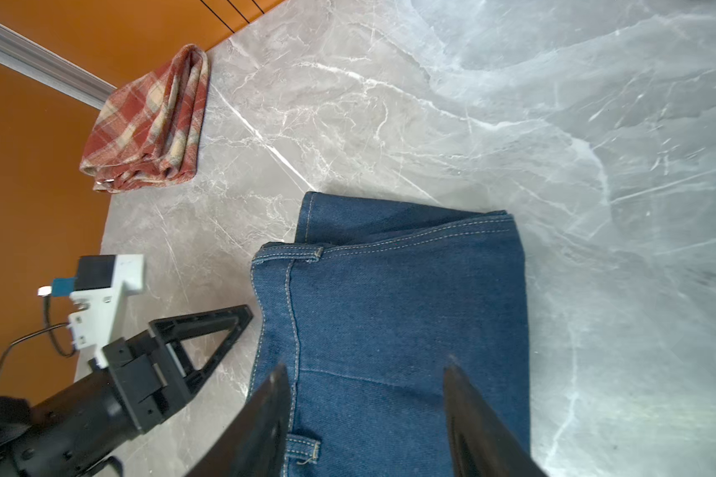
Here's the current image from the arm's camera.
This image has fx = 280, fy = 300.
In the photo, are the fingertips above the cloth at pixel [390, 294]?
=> No.
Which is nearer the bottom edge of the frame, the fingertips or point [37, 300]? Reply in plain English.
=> The fingertips are closer to the bottom edge than point [37, 300].
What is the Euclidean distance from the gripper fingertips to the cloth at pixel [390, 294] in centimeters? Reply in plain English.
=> The fingertips are 10.8 cm from the cloth at pixel [390, 294].
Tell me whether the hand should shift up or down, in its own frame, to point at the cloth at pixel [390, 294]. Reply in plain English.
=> To aim directly at the cloth at pixel [390, 294], the end effector must shift, in its own frame, down.
